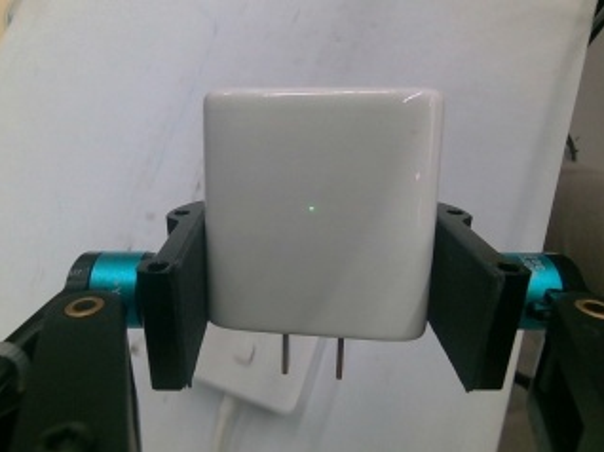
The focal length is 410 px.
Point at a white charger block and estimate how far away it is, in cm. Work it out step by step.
Pixel: (323, 154)
Edge pixels: (323, 90), (323, 335)
Apparent size = 335 - 90 = 245 px
Real size: about 5.4 cm
Distance from the camera = focal length * real size / apparent size = 410 * 5.4 / 245 = 9.0 cm
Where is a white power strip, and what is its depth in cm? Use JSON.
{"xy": [242, 356], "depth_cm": 27.1}
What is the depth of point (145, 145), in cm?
35.2
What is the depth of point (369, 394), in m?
0.285
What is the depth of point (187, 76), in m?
0.365
